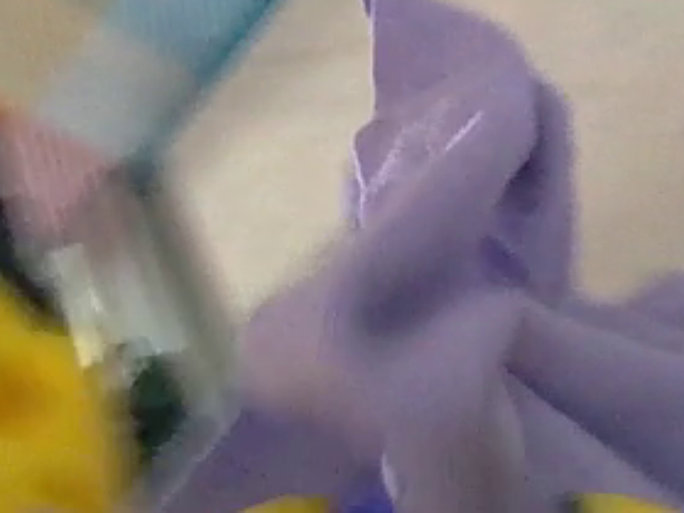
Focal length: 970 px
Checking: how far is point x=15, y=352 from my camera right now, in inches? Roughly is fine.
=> 5 inches
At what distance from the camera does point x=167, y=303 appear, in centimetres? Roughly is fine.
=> 61 centimetres
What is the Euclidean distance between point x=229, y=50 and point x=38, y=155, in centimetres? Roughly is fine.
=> 16 centimetres
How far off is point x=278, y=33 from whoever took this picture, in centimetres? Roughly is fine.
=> 64 centimetres
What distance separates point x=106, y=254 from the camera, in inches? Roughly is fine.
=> 27 inches
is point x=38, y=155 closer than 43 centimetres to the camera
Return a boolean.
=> false
